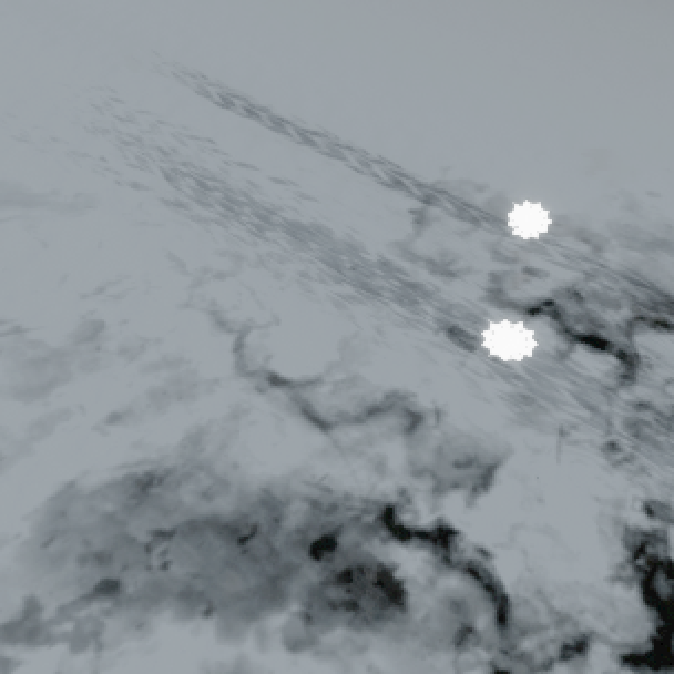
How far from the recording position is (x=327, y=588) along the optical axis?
6.80 ft

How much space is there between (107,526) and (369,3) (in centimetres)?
472

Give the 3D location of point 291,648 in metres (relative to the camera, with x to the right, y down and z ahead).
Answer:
(-0.12, 0.86, 1.95)

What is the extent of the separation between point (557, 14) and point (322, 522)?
4870 millimetres

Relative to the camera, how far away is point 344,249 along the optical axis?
10.8ft

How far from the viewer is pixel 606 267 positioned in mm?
3181

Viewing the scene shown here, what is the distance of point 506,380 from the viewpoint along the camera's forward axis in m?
2.68

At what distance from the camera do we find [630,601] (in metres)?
2.01

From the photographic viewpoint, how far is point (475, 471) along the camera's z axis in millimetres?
2364

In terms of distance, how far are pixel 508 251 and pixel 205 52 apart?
8.99 ft

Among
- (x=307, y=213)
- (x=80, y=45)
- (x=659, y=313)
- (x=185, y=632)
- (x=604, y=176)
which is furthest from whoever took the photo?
(x=80, y=45)

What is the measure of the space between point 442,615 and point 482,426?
0.73m

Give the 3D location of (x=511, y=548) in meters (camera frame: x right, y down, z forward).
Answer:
(0.55, 0.66, 2.15)

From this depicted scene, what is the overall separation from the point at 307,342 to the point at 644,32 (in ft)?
13.7

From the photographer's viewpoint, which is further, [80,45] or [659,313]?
[80,45]

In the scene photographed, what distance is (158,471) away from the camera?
2412 mm

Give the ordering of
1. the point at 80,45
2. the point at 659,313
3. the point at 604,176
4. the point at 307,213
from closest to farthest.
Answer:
the point at 659,313 → the point at 307,213 → the point at 604,176 → the point at 80,45

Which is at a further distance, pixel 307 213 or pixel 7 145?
pixel 7 145

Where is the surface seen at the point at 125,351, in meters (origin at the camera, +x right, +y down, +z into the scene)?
(-0.80, 0.06, 2.82)

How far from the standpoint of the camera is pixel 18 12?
5.36 metres

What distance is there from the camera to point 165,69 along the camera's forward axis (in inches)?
184

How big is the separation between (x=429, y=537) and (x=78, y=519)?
110cm

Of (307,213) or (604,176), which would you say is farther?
(604,176)
